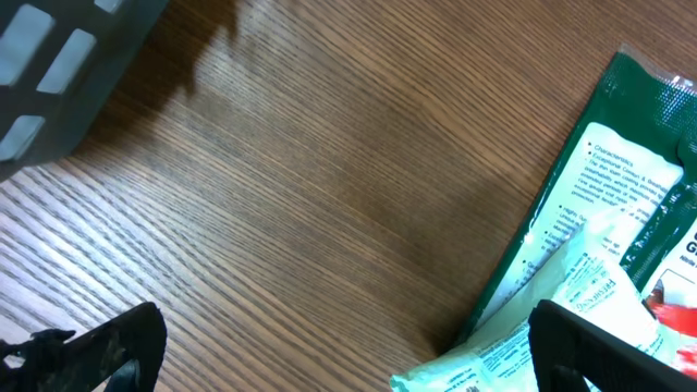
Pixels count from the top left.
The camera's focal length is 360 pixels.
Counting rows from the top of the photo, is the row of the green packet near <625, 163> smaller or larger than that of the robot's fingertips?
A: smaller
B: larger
A
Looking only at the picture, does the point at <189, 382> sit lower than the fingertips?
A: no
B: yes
B
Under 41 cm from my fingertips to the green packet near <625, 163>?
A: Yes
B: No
A
